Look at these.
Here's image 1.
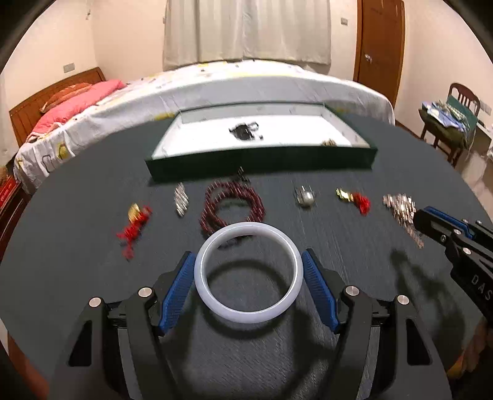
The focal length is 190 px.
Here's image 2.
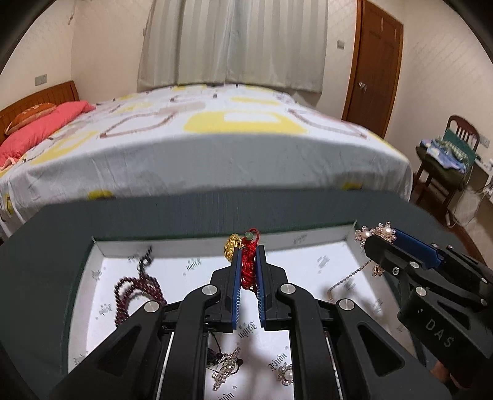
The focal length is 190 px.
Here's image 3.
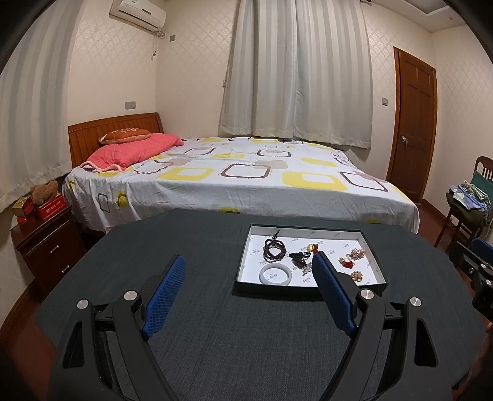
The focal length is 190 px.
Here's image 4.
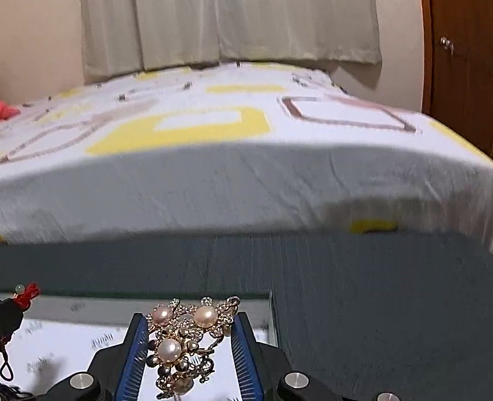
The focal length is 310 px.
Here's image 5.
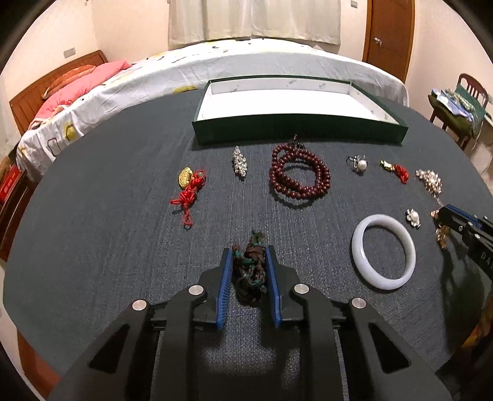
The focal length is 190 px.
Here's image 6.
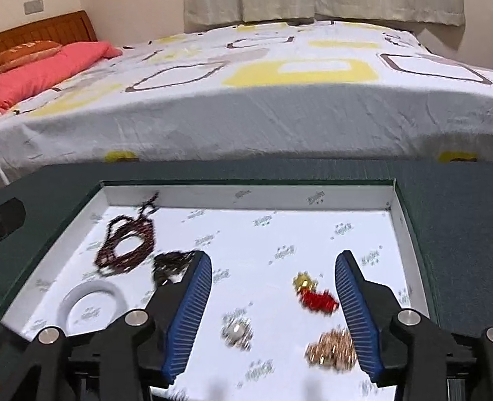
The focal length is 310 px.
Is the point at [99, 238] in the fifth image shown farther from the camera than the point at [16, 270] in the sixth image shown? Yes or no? no
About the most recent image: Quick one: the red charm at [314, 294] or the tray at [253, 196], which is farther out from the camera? the tray
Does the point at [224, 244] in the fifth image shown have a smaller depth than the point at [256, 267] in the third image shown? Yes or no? yes
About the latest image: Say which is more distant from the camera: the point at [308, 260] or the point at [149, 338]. the point at [308, 260]
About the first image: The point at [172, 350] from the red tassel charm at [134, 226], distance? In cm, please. 12.9cm
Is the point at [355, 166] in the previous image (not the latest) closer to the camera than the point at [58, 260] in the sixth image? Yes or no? yes
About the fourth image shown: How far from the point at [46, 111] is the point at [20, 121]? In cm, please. 12.6cm
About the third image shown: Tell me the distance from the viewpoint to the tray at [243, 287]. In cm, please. 34.1cm
